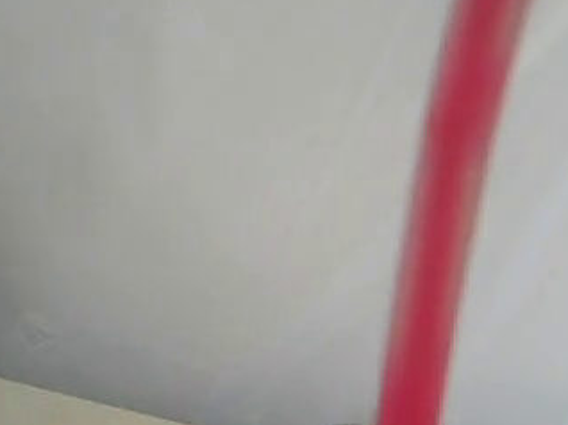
depth at the white backdrop cloth near x=165, y=134	31.2 inches
